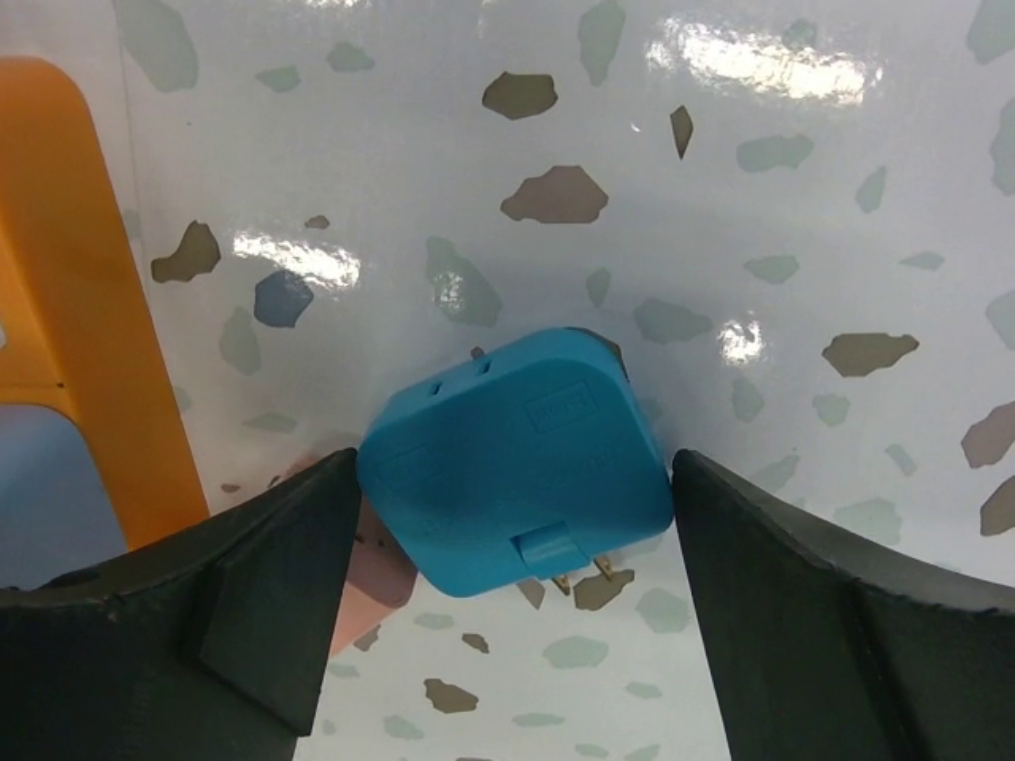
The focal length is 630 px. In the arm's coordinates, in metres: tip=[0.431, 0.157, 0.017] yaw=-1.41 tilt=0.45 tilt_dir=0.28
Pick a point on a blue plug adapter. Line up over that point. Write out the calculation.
Blue plug adapter: at (513, 466)
Where the gripper would land: (514, 465)
Gap right in the image ≈ 0.000 m
Gap up in the image ≈ 0.006 m
Image right, in the arm's axes = (cos(yaw), sin(yaw)) = (cos(-1.41), sin(-1.41)) = (0.160, -0.987)
Image up, in the arm's axes = (-sin(yaw), cos(yaw)) = (0.987, 0.160)
Move = gap right * image right + gap up * image up = 0.000 * (0.160, -0.987) + 0.006 * (0.987, 0.160) = (0.006, 0.001) m
Goal = tip + move = (0.431, 0.157) + (0.006, 0.001) = (0.437, 0.158) m
Distance to move = sqrt(0.006^2 + 0.001^2) = 0.006 m
Lined up before moving (within 0.02 m)? 0.006 < 0.02, so yes
